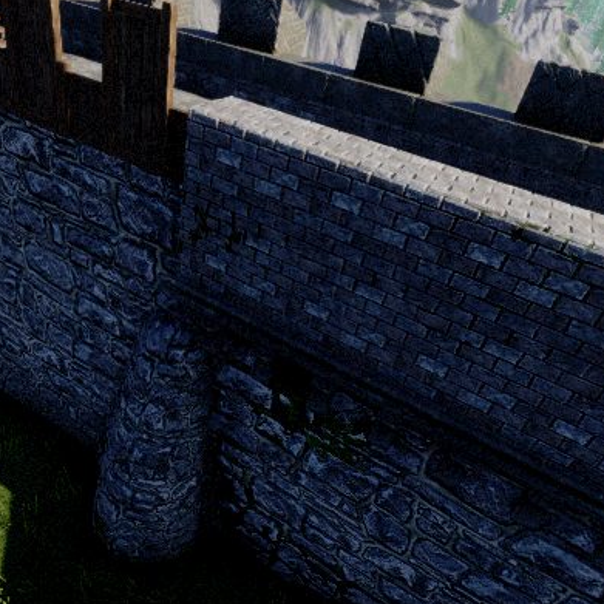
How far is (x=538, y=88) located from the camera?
26.2ft

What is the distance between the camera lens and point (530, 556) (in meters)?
7.17

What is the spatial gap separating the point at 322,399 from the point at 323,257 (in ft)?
8.13

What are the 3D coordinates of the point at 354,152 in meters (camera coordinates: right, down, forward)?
(0.56, -1.67, 5.53)

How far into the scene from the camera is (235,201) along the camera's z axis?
611cm

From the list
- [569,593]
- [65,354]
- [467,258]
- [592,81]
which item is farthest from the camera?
[65,354]

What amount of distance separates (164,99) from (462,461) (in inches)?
238

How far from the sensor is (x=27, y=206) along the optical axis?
8843 mm

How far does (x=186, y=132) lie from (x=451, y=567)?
24.9 feet

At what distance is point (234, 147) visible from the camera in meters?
5.77

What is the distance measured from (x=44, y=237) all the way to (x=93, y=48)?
16.1ft

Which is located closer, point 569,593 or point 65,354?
point 569,593

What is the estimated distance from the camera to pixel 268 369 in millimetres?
7646

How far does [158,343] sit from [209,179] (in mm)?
3237

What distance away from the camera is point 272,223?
6005mm

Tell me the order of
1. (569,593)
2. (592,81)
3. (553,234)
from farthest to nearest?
(592,81)
(569,593)
(553,234)

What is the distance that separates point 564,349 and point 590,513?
7.11 ft

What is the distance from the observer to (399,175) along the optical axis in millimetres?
5178

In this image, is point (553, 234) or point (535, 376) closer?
point (553, 234)

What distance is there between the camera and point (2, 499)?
10.1 m

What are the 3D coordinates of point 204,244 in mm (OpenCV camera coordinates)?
(-1357, -786, 6661)

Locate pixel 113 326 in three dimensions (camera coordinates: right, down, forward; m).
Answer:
(-3.68, 0.48, 9.29)

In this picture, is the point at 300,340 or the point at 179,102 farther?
the point at 179,102
